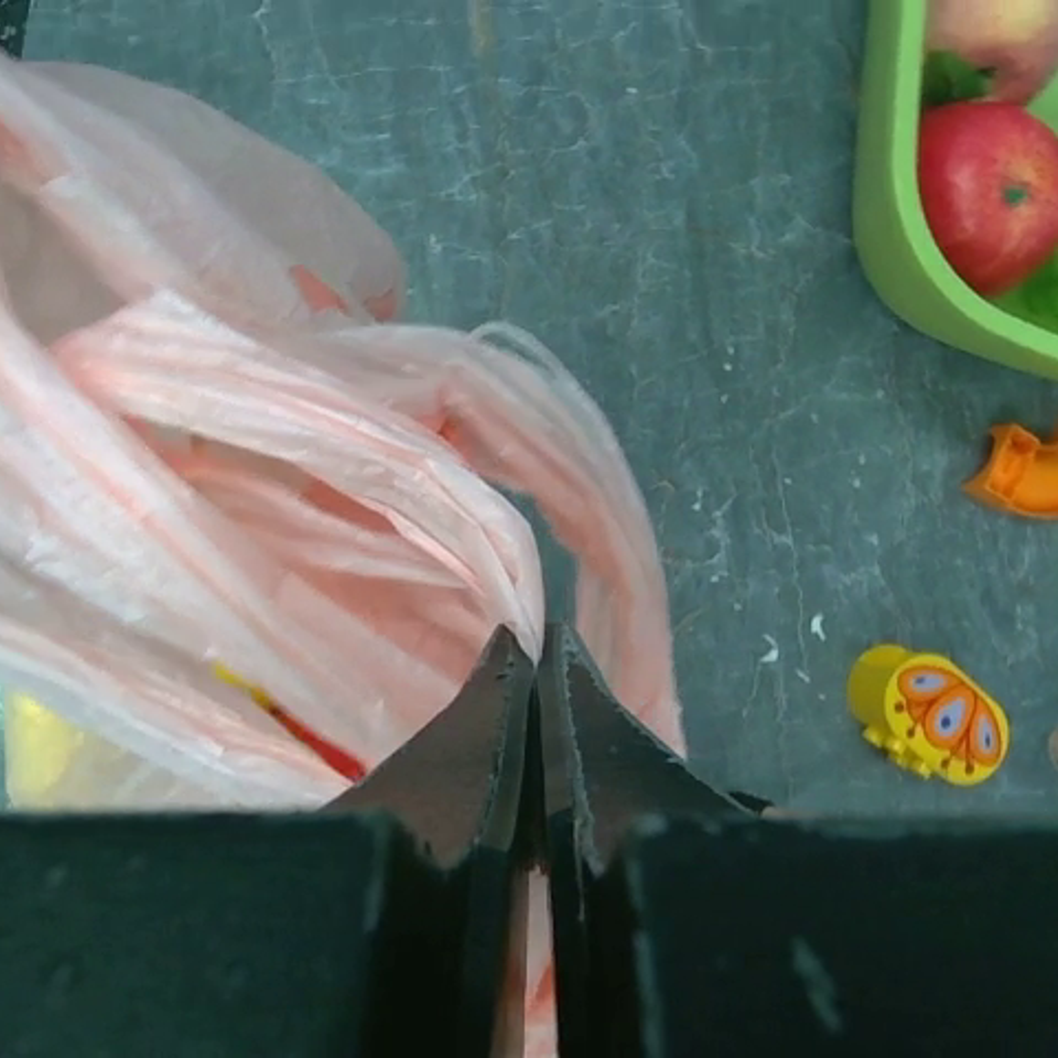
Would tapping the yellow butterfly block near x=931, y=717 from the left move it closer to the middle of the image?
No.

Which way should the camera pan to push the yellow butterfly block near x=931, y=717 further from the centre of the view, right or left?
Left.

